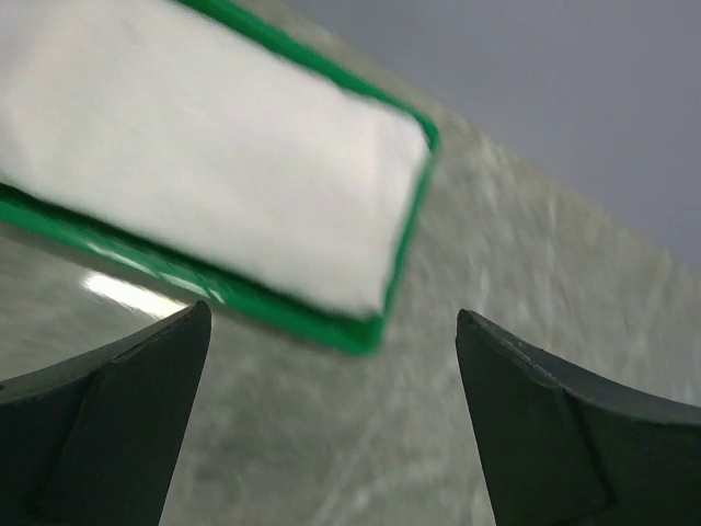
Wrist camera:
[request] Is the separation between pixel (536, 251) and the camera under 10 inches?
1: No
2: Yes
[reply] 1: No
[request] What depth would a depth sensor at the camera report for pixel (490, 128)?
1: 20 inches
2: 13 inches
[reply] 1: 20 inches
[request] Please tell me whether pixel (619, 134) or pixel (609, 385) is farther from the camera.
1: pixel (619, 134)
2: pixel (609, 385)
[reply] 1: pixel (619, 134)
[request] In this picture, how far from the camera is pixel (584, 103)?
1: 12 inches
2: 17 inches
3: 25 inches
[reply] 2: 17 inches
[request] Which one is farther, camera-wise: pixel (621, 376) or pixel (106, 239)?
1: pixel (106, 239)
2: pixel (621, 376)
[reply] 2: pixel (621, 376)
